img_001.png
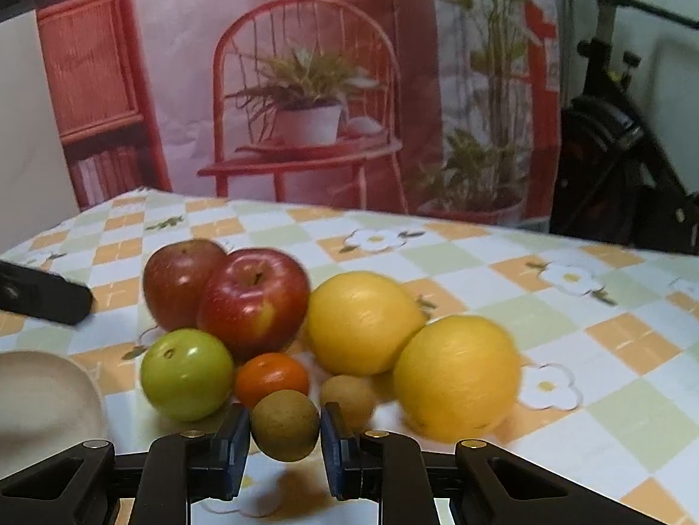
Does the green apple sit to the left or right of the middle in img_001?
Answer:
left
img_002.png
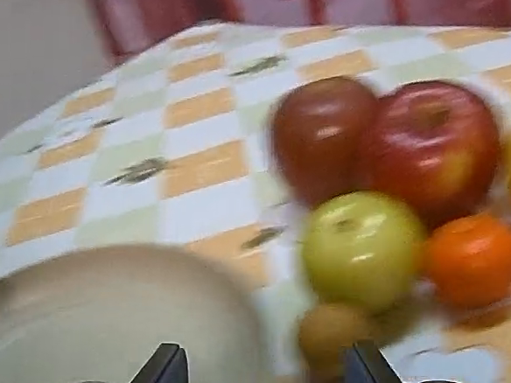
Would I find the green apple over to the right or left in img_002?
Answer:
right
